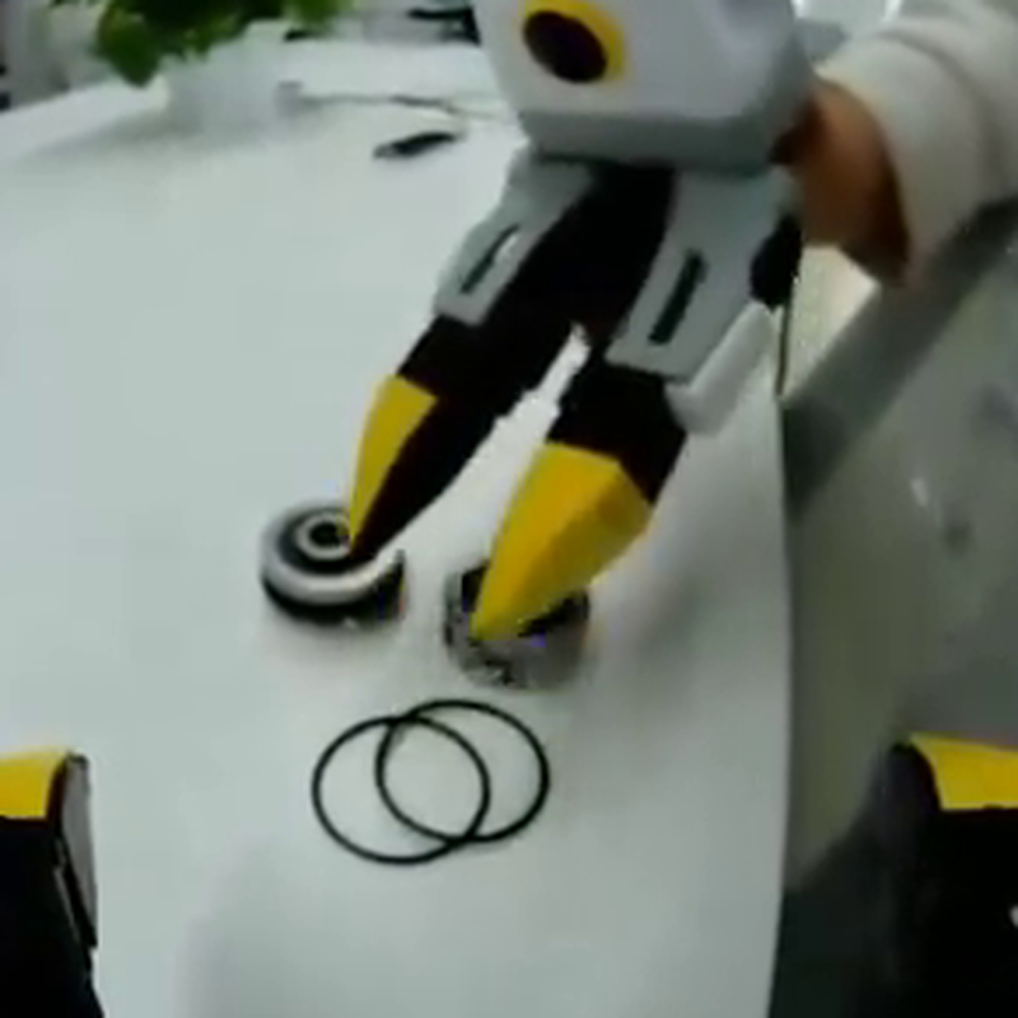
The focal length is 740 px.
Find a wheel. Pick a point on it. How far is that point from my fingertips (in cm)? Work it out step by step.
Where the fingertips would meet: at (503, 762), depth: about 11.6 cm
Wheel: at (309, 571), depth: about 20.6 cm
Forward = object depth - fingertip depth = 20.6 - 11.6 = 9.0 cm
Right of the fingertips: about -5.3 cm
Down from the fingertips: about -1.4 cm
Distance = sqrt(forward^2 + right^2 + down^2) = sqrt(9.0^2 + (-5.3)^2 + (-1.4)^2) = 10.5 cm
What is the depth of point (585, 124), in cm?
18.4
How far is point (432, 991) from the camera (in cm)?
12.4
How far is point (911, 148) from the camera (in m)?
0.206
